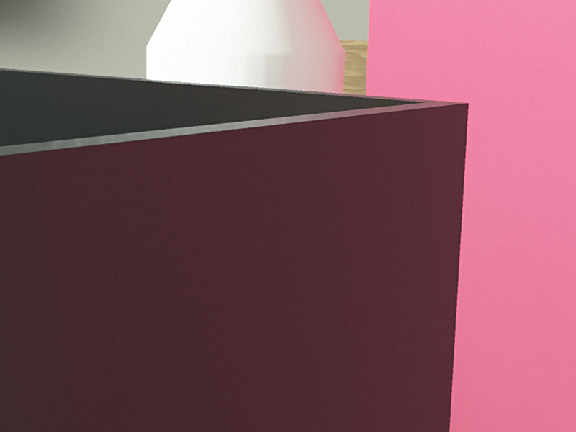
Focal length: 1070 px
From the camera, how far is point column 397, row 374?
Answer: ~349 millimetres
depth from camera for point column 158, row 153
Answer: ~239 millimetres
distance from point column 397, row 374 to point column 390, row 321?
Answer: ~20 millimetres
